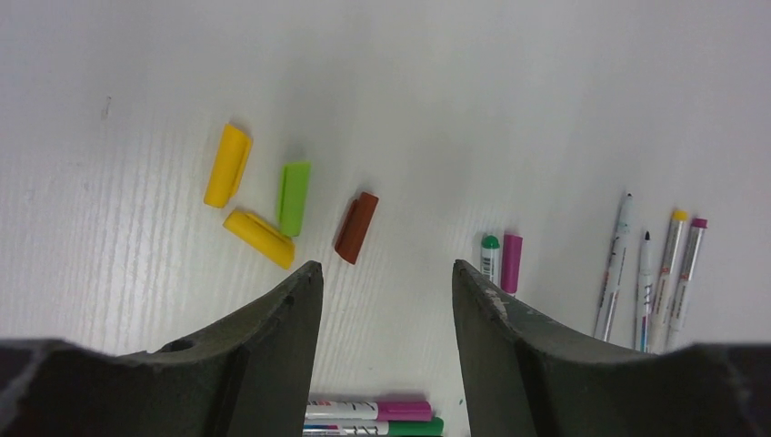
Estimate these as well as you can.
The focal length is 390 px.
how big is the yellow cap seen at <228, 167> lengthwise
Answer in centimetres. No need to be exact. around 4cm
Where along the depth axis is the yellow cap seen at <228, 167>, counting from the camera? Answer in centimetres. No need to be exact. around 20cm
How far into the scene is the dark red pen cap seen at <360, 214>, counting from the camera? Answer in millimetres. around 228mm
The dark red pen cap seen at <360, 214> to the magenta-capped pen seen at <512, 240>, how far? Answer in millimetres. around 109mm
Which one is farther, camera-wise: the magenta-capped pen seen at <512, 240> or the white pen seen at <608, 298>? the white pen
